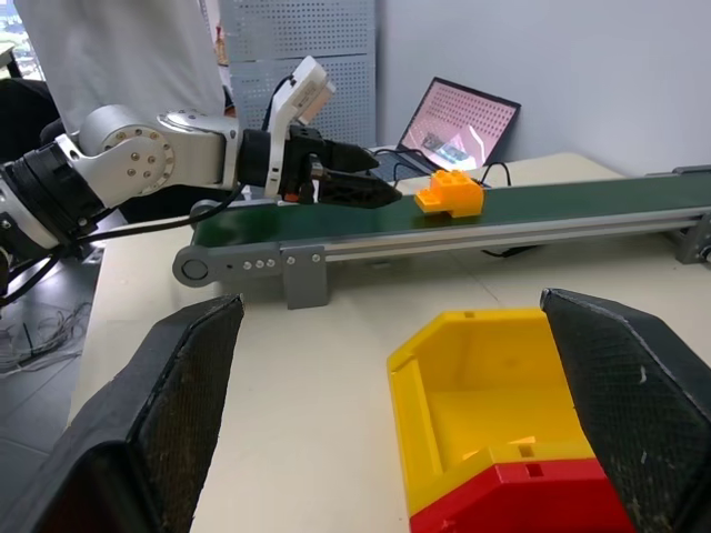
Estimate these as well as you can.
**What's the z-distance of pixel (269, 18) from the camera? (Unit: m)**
I'd say 1.350 m.

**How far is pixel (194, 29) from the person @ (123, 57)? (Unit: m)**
Approximately 0.146 m.

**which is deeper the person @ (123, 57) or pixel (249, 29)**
pixel (249, 29)

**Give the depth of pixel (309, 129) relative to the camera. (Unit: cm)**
Roughly 37.3 cm.

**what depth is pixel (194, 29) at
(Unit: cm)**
It's roughly 85.8 cm from the lens.

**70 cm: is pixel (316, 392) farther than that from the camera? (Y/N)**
N

